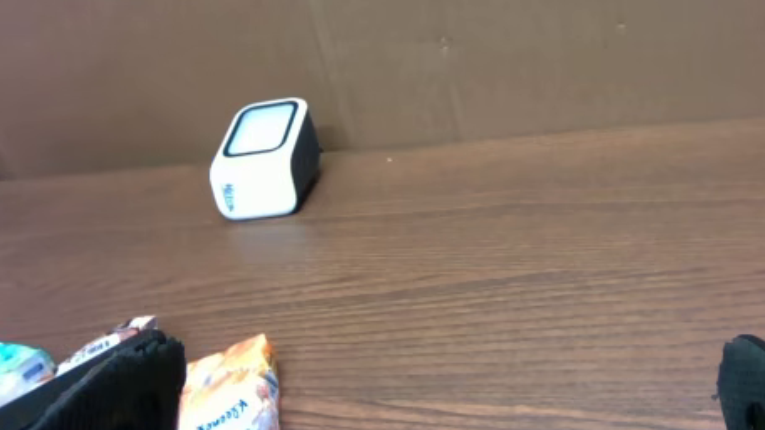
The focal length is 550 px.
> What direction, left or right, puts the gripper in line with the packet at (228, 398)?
left
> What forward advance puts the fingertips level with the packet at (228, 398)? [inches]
5.8 in
